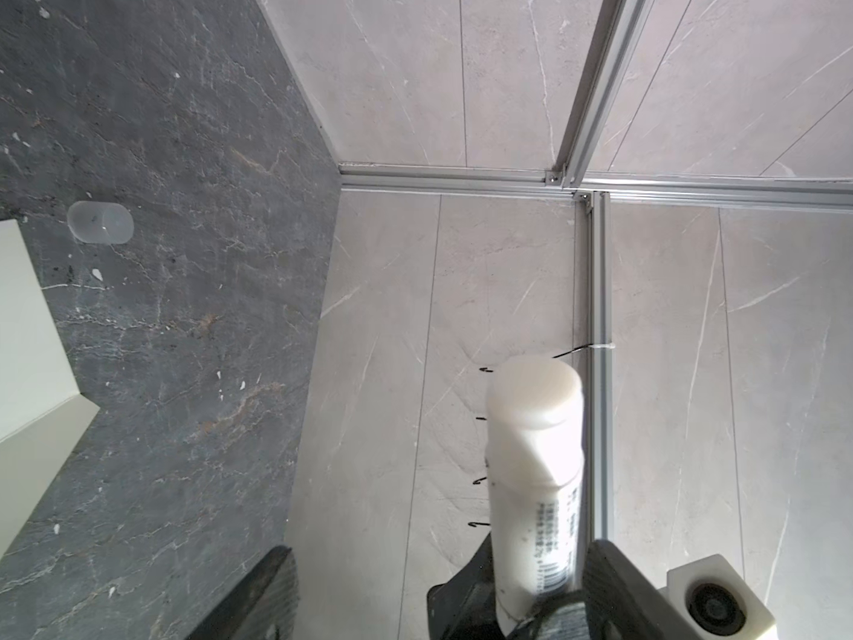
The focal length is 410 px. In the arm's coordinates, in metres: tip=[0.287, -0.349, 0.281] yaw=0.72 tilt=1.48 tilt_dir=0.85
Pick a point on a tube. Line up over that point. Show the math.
Tube: at (534, 473)
Going straight down, the gripper lands: left of the picture
Error right in the picture: about 0.007 m
Error up in the picture: about 0.022 m
Picture right, in the arm's axes = (cos(yaw), sin(yaw)) = (cos(0.72), sin(0.72)) = (0.752, 0.659)
Picture up, in the arm's axes = (-sin(yaw), cos(yaw)) = (-0.659, 0.752)
Move = error right * picture right + error up * picture up = 0.007 * (0.752, 0.659) + 0.022 * (-0.659, 0.752) = (-0.009, 0.021) m
New position = tip + move = (0.287, -0.349) + (-0.009, 0.021) = (0.278, -0.328) m
Distance to move = sqrt((-0.009)^2 + 0.021^2) = 0.023 m
Lined up already (within 0.02 m)? 0.023 >= 0.02, so no
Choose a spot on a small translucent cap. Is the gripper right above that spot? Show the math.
Small translucent cap: at (101, 222)
Going straight down, the gripper lands: left of the picture
Error right in the picture: about 0.180 m
Error up in the picture: about 0.059 m
Picture right, in the arm's axes = (cos(yaw), sin(yaw)) = (cos(0.72), sin(0.72)) = (0.752, 0.659)
Picture up, in the arm's axes = (-sin(yaw), cos(yaw)) = (-0.659, 0.752)
Move = error right * picture right + error up * picture up = 0.180 * (0.752, 0.659) + 0.059 * (-0.659, 0.752) = (0.096, 0.163) m
New position = tip + move = (0.287, -0.349) + (0.096, 0.163) = (0.383, -0.186) m
Distance to move = sqrt(0.096^2 + 0.163^2) = 0.189 m
Lined up (within 0.02 m)? 0.189 >= 0.02, so no
